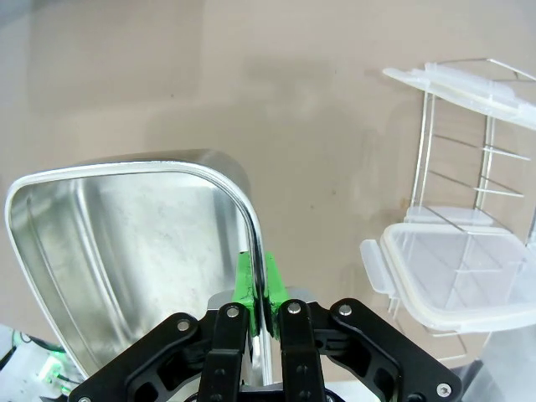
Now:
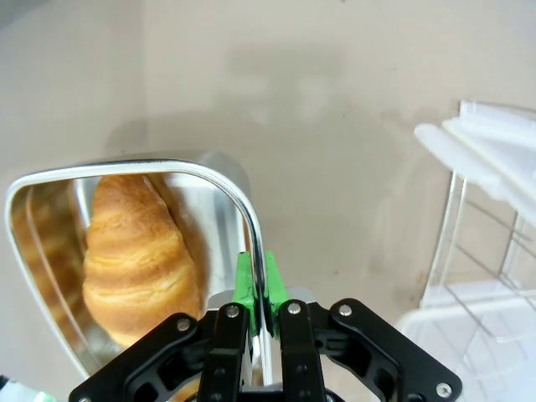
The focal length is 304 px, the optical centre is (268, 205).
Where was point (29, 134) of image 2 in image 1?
[86, 85]
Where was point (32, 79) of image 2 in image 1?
[92, 42]
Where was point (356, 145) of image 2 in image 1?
[346, 92]
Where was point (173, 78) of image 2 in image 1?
[214, 43]
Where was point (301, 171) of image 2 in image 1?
[306, 110]
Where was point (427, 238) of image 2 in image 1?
[406, 168]
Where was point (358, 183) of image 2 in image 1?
[349, 121]
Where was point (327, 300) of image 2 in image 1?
[327, 218]
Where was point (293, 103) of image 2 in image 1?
[300, 62]
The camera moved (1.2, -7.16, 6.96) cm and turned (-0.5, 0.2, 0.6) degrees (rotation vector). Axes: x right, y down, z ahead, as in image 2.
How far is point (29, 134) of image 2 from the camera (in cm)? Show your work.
Same point in image 1: (86, 85)
Lens distortion: too large to triangulate
Depth by eye ~ 21.6 cm
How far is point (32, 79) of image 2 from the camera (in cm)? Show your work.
Same point in image 1: (92, 42)
Lens distortion: too large to triangulate
Depth by eye ~ 20.0 cm
